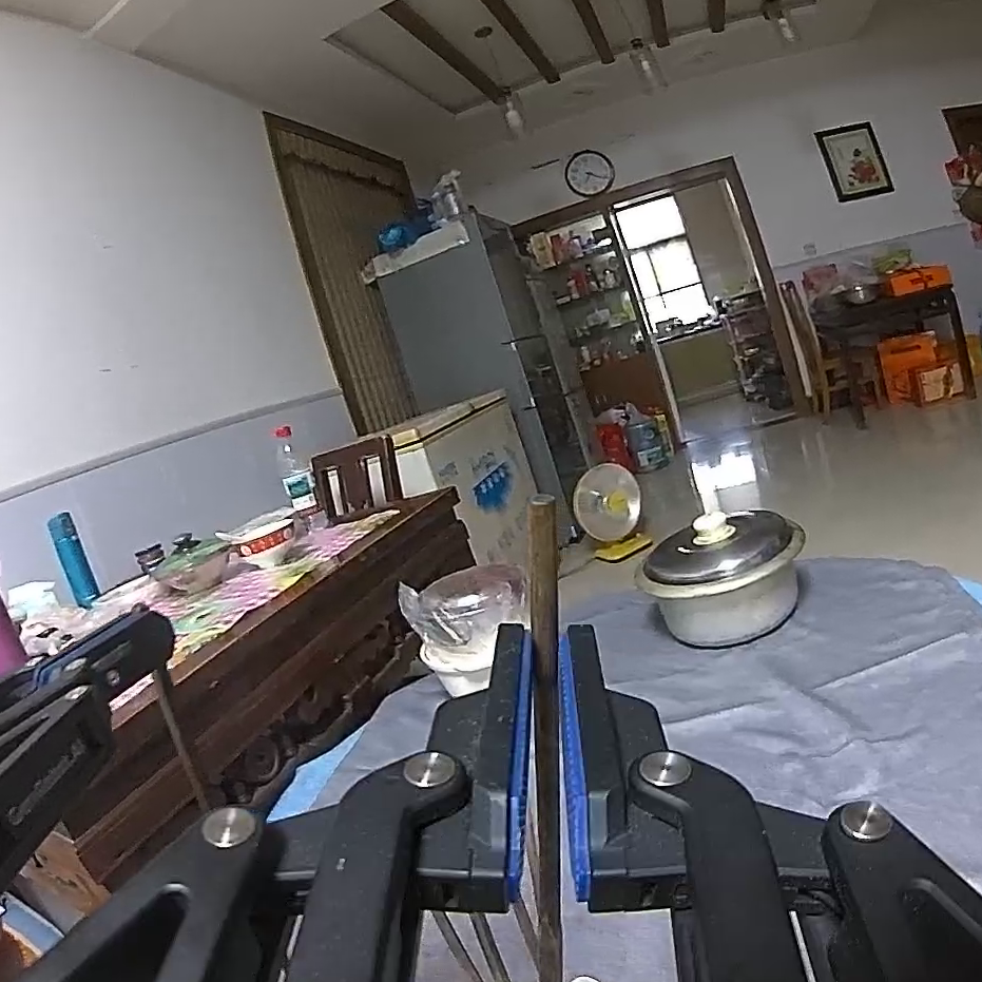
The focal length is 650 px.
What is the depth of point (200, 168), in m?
2.163
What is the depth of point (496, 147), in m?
4.692
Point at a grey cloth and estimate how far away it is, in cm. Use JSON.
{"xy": [891, 692], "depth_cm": 53.8}
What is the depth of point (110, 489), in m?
1.561
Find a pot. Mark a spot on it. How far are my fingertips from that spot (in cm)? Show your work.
Where the fingertips would meet: pixel (543, 650), depth ≈ 12.9 cm
Pot: pixel (721, 582), depth ≈ 71.8 cm
Forward = object depth − fingertip depth = 71.8 − 12.9 = 58.9 cm
Right of the fingertips ≈ 21.1 cm
Down from the fingertips ≈ 9.1 cm
Straight-line distance = √(forward² + right² + down²) = √(58.9² + 21.1² + 9.1²) = 63.2 cm
